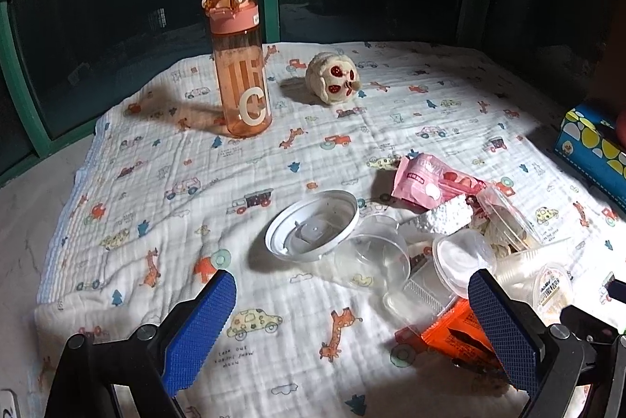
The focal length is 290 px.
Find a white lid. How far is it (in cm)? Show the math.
Location: (313, 224)
Endpoints: (270, 252), (356, 201)
Apparent size = sqrt((356 - 270)^2 + (252 - 201)^2) = 100 px
Real size: about 9.5 cm
Distance = focal length * real size / apparent size = 290 * 9.5 / 100 = 27.6 cm
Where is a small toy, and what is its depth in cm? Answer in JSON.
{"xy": [334, 79], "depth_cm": 43.2}
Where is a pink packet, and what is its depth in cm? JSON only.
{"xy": [425, 182], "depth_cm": 32.3}
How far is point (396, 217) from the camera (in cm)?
31.3
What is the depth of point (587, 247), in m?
0.274
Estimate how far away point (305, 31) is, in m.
0.577
